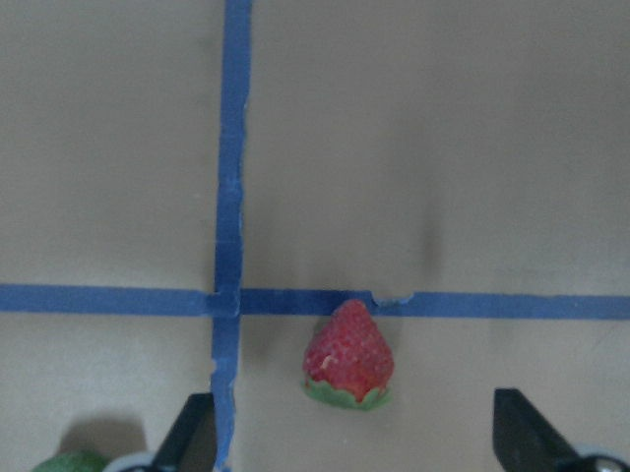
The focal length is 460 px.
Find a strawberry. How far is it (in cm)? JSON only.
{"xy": [348, 361], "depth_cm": 14.7}
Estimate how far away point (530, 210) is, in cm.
17.7
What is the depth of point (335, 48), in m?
0.164
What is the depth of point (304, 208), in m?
0.168
